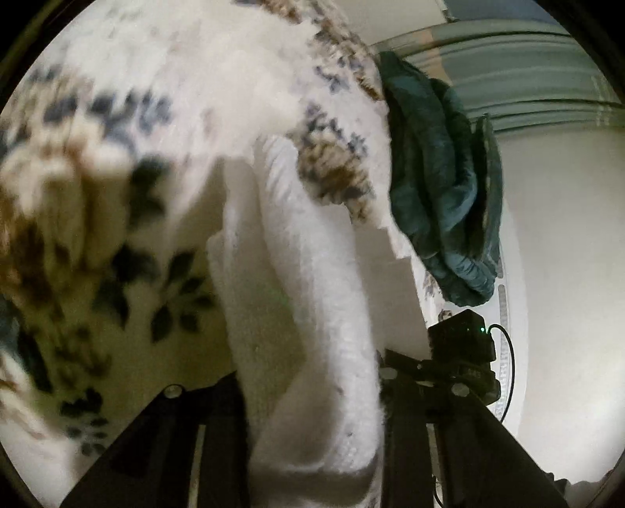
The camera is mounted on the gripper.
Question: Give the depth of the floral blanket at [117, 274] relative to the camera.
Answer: 3.5 in

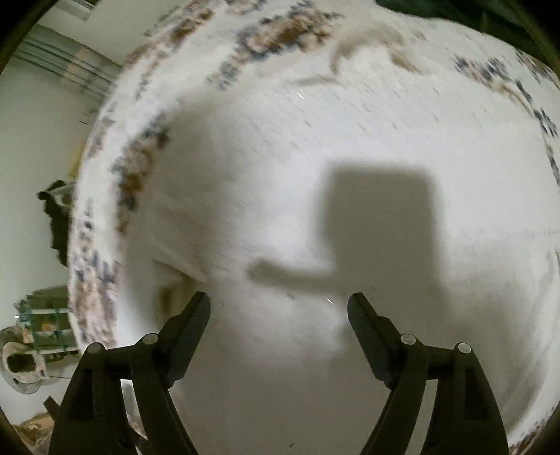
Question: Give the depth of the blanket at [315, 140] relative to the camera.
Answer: 6.4 in

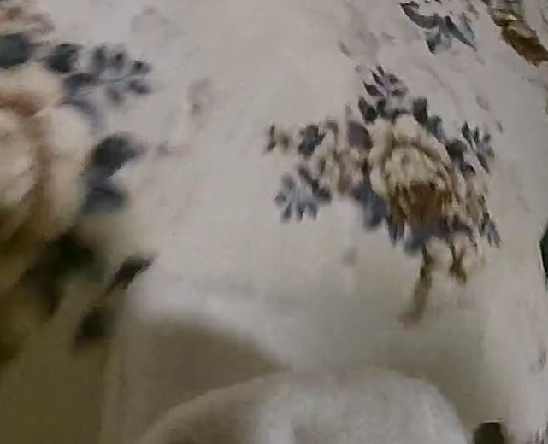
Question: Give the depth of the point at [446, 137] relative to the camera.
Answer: 18.0 in

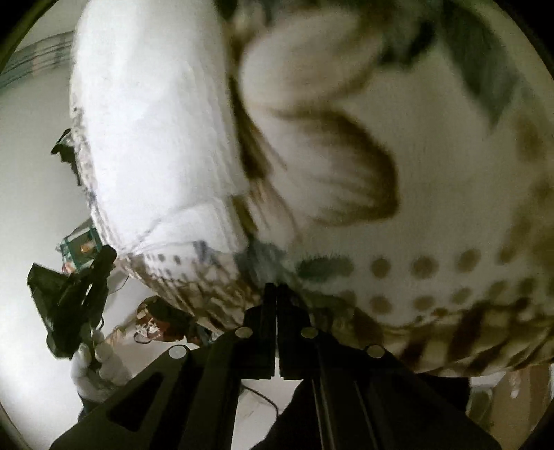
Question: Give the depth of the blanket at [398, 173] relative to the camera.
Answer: 2.9 in

